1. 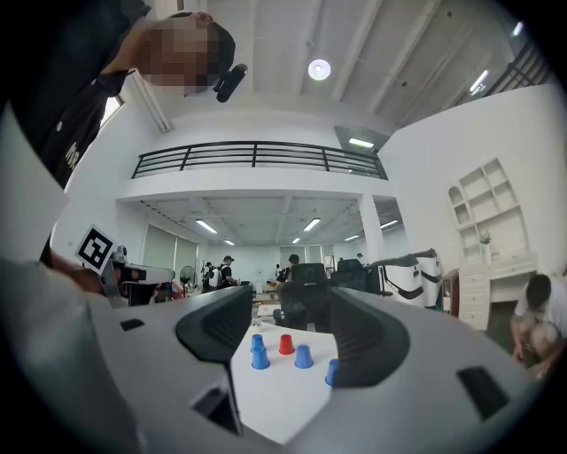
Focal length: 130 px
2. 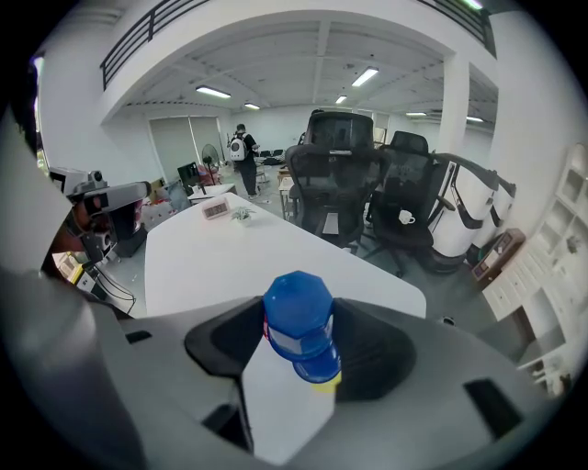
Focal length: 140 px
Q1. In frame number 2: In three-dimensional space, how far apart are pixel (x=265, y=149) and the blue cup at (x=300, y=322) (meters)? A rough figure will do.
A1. 6.6 metres.

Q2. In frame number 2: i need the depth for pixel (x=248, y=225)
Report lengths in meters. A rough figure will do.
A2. 0.6 metres.

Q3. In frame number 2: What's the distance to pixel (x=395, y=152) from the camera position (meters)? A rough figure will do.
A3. 1.0 metres.

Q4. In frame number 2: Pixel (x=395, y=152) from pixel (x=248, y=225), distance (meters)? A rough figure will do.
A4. 1.3 metres.

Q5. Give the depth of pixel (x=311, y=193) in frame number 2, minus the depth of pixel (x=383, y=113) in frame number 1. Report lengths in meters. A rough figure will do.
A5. -2.7 metres.

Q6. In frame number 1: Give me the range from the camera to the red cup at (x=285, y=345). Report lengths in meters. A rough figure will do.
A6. 0.4 metres.

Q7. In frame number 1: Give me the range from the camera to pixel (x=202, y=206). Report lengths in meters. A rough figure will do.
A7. 2.7 metres.

